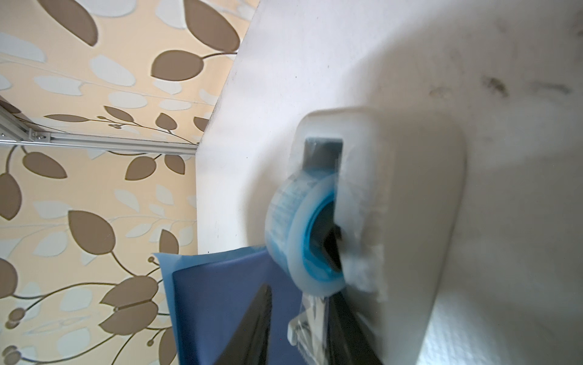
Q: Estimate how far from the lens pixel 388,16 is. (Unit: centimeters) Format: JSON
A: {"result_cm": 11.1}
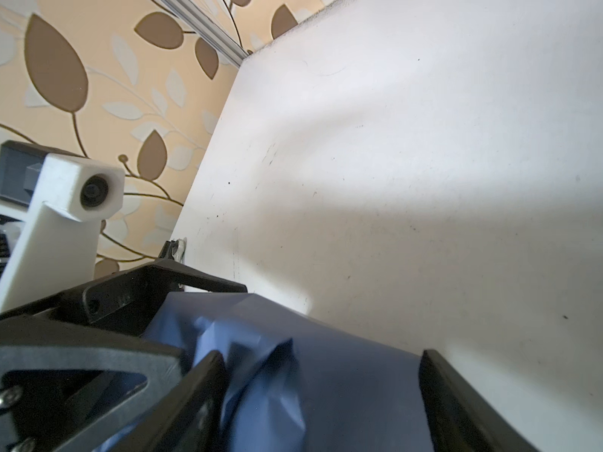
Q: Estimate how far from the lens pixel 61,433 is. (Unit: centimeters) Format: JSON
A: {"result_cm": 12.5}
